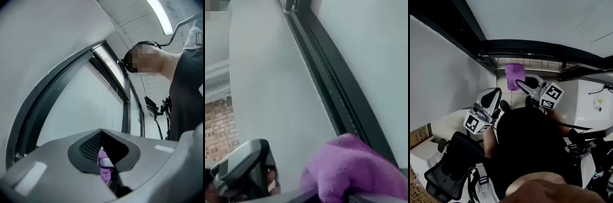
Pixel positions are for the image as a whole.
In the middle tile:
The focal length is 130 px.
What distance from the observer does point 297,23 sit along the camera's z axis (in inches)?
20.34

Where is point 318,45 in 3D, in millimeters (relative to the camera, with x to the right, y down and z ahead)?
(35, -193, 438)

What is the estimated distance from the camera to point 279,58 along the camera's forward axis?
524 millimetres

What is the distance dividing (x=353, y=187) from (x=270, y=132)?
1.081 feet

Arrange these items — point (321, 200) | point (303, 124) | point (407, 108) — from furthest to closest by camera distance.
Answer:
point (303, 124) > point (407, 108) > point (321, 200)

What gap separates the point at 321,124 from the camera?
15.55 inches

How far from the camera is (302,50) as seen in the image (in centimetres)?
51.2

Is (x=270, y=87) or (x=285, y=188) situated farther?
(x=270, y=87)

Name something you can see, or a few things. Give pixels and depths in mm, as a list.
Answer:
- cloth [353, 175]: 80 mm

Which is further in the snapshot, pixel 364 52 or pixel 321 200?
pixel 364 52

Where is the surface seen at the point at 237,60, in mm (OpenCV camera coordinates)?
(-279, -171, 511)

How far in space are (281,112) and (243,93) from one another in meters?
0.15

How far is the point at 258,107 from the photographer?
0.41 meters

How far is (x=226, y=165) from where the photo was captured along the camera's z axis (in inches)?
6.57

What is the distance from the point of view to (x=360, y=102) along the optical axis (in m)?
0.34

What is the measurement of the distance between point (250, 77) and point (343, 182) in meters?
0.48

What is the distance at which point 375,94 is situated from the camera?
0.32m

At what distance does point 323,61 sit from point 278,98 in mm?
189
